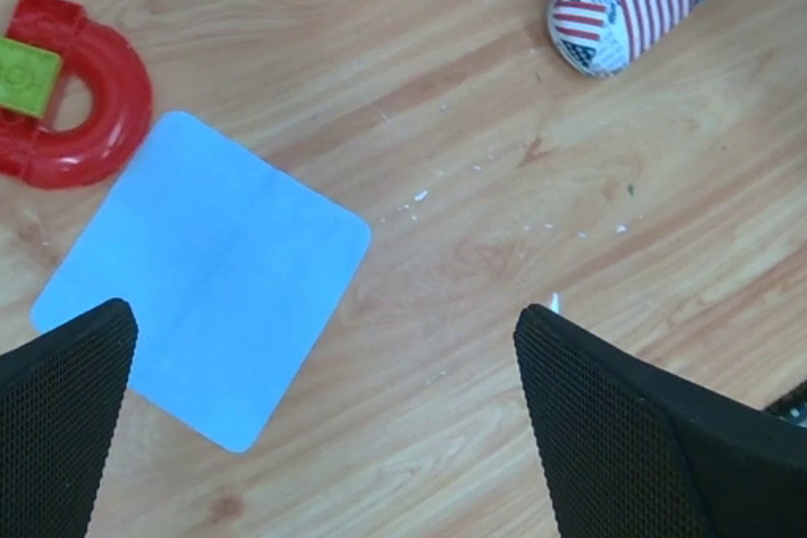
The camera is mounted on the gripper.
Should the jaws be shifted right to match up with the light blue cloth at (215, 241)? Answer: no
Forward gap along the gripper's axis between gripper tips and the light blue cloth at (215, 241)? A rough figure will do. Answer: approximately 15 cm
